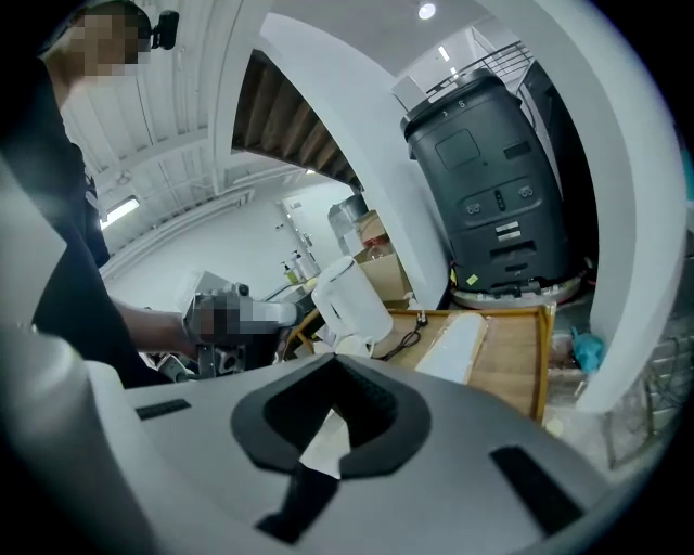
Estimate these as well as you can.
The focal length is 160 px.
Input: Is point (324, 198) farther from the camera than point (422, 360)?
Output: yep
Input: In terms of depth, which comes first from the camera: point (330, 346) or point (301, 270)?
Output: point (330, 346)
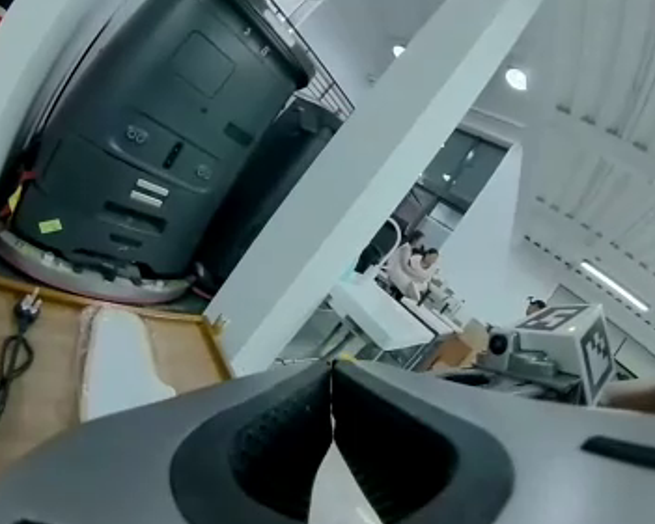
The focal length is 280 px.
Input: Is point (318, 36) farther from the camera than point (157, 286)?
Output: yep
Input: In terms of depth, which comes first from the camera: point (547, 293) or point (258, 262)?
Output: point (258, 262)
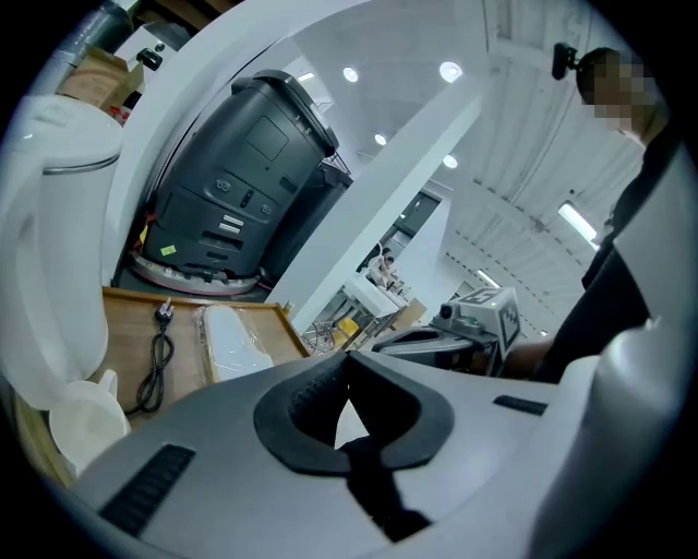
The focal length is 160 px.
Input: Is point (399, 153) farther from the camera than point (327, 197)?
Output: nope
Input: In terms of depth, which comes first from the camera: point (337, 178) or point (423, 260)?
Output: point (337, 178)
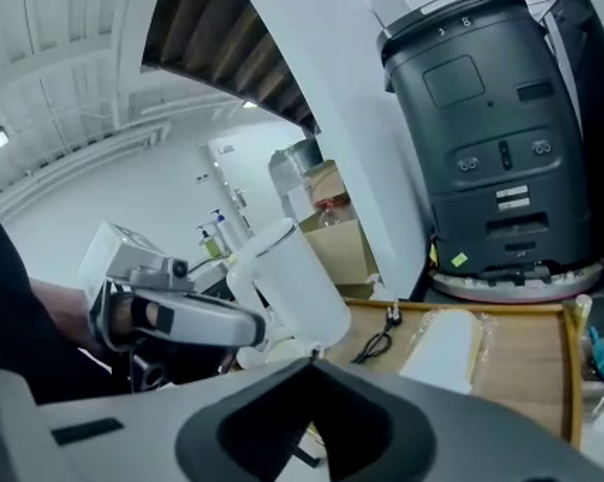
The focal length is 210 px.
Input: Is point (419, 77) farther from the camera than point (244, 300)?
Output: yep
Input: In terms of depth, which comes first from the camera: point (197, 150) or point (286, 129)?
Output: point (197, 150)
